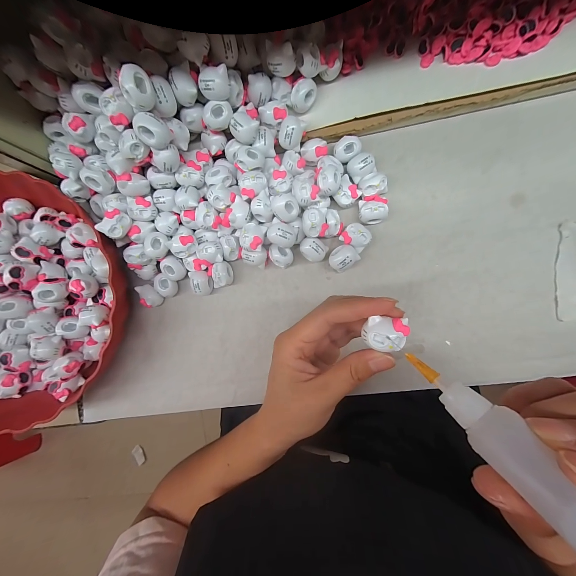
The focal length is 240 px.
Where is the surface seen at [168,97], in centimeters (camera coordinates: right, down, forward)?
(-9.2, -14.7, 18.7)

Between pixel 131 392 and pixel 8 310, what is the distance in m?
0.133

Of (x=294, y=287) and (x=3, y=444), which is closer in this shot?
(x=294, y=287)

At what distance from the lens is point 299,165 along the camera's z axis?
0.737ft

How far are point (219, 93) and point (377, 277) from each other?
20.5 centimetres

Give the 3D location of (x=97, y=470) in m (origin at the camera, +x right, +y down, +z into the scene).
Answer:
(-1.235, 1.183, 1.571)

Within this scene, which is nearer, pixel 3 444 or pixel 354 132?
pixel 354 132

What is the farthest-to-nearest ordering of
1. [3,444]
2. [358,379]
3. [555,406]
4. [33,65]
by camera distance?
[3,444] → [33,65] → [358,379] → [555,406]

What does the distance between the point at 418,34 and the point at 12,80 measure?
33.9 centimetres

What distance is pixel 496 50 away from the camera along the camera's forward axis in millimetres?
201

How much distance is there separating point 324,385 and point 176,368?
0.178m

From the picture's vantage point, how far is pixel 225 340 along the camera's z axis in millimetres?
255

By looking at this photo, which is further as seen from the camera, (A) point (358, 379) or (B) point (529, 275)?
(B) point (529, 275)

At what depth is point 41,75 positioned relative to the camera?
0.187 meters

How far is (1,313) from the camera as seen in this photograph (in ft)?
0.724

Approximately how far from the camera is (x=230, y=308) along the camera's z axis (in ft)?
0.840

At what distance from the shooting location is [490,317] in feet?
0.707

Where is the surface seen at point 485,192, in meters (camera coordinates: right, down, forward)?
(0.179, -0.087, 0.219)

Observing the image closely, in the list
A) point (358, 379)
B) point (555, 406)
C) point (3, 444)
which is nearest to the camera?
point (555, 406)

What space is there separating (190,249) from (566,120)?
35.3cm

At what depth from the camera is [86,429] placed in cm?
141.4

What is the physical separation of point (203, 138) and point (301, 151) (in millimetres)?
91

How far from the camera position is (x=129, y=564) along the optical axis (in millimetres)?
185
